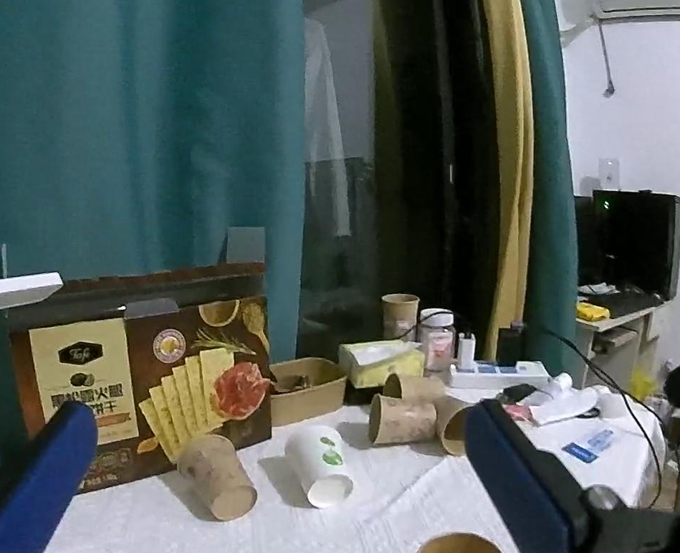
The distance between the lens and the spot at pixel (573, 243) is 120.3 cm.
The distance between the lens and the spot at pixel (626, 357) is 151.4 cm.
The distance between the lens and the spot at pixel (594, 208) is 177.8 cm.
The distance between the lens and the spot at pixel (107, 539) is 36.2 cm.
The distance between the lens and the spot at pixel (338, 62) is 156.4 cm.
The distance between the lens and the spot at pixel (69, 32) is 43.3 cm.
